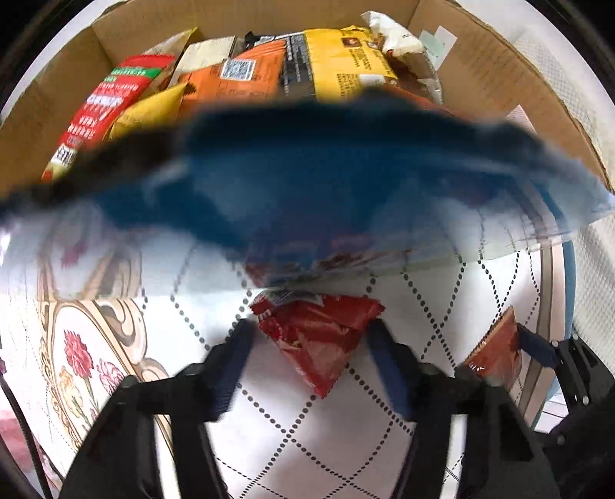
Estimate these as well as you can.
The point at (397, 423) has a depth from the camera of 11.3 centimetres.
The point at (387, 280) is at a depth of 12.3 centimetres.
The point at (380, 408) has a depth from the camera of 11.4 centimetres.
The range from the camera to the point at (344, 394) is 11.5 centimetres.
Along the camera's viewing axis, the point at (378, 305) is 11.3 centimetres out.
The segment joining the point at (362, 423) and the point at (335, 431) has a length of 1.6 centimetres.
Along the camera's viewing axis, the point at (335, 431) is 11.1 centimetres out.
